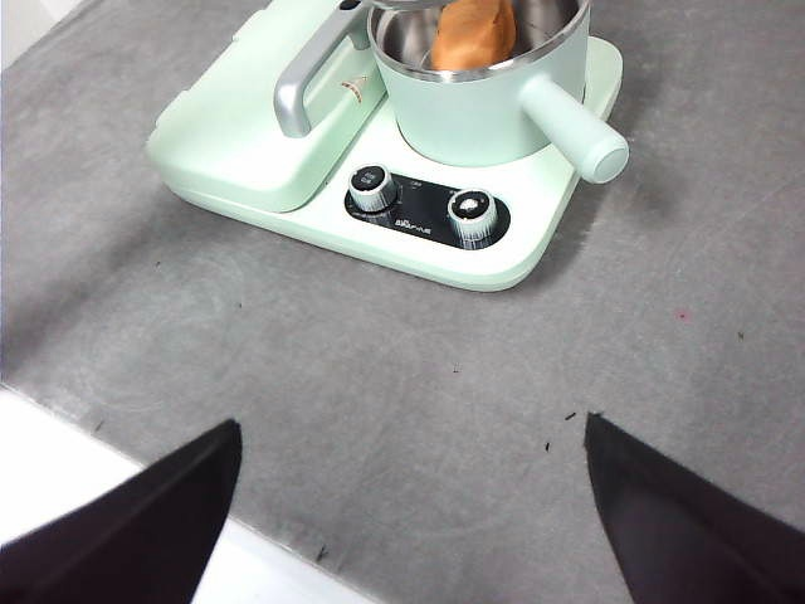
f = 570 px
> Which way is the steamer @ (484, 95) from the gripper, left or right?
Right.
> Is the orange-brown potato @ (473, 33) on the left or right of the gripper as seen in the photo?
Right.
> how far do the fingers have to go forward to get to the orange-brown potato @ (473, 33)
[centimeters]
33.0 cm.
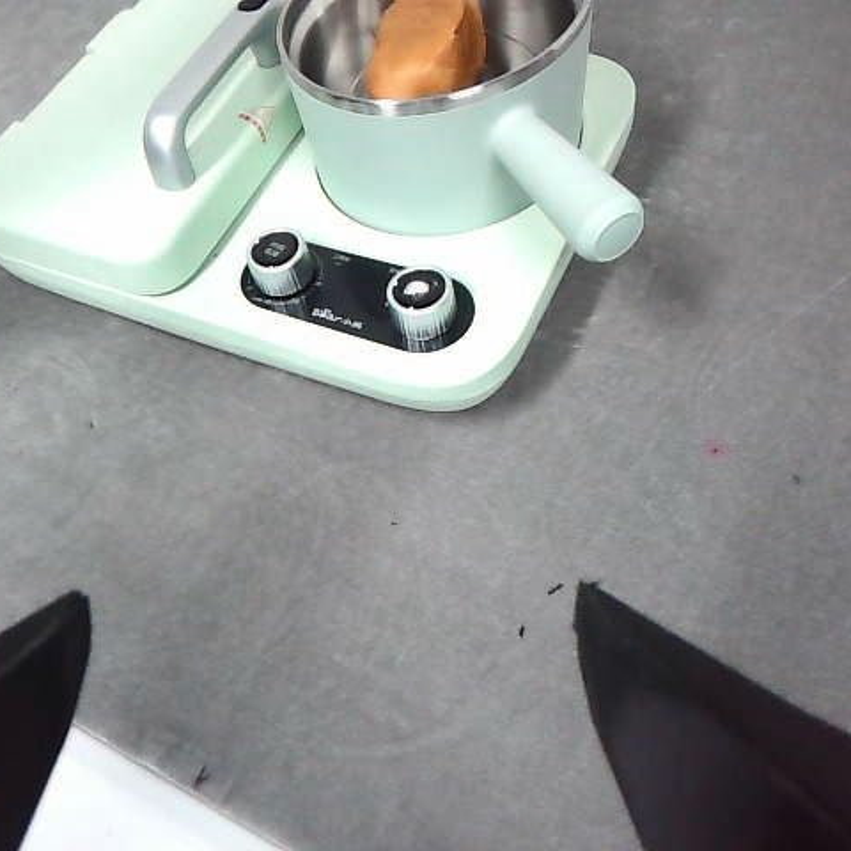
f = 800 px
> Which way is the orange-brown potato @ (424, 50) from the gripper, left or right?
Right.
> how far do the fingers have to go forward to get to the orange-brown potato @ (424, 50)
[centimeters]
32.9 cm.
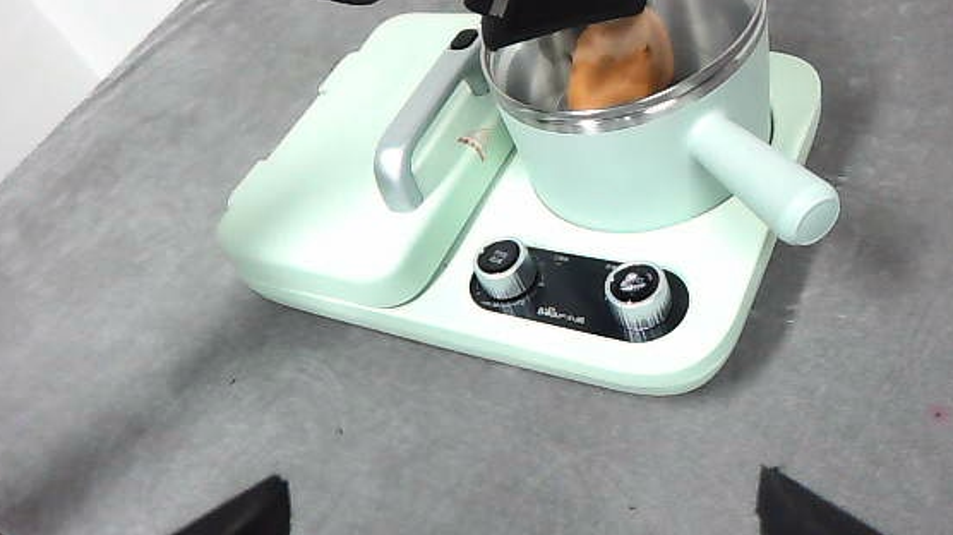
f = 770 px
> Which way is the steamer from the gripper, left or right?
Right.
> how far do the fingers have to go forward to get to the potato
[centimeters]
34.0 cm.
